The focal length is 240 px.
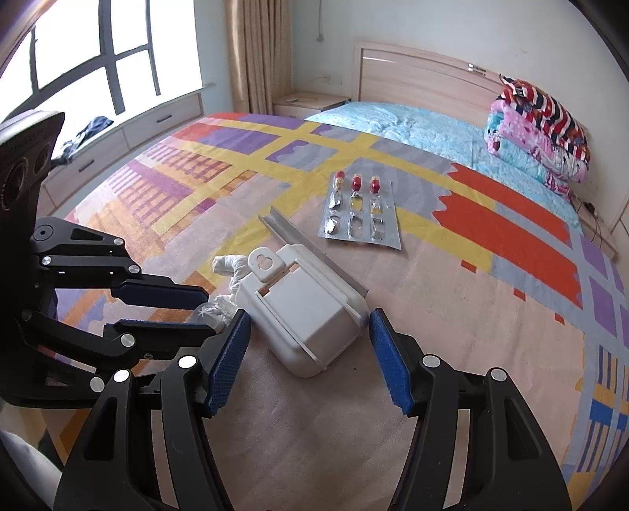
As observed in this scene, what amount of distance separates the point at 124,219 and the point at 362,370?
0.891ft

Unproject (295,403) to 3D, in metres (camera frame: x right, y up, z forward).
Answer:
(-0.009, -0.073, 0.104)

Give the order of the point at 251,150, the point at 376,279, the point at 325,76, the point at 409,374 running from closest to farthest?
the point at 409,374, the point at 376,279, the point at 251,150, the point at 325,76

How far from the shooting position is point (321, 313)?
0.357 feet

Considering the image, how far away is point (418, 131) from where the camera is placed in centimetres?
105.3

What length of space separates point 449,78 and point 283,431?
6.061ft

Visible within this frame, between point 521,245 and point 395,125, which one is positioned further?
point 395,125

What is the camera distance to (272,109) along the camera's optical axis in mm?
1588

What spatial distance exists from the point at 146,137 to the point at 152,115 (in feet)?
0.455

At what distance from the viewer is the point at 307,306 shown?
0.112 metres

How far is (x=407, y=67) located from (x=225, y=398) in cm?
188.6

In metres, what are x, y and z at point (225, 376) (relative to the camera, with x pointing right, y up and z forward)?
(-0.033, -0.044, 0.077)

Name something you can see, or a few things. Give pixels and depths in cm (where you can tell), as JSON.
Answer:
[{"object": "bedside table", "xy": [307, 104], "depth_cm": 149.1}, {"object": "window", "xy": [79, 59]}, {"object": "box", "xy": [307, 315], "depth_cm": 10.9}, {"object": "grey strip", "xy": [311, 252]}, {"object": "pill blister pack", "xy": [360, 212], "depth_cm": 18.6}]

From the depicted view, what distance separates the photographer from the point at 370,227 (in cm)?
17.4

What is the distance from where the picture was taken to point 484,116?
1.109 metres

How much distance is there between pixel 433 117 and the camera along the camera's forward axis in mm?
1251

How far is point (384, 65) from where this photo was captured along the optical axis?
127.1 centimetres

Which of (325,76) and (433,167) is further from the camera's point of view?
(325,76)
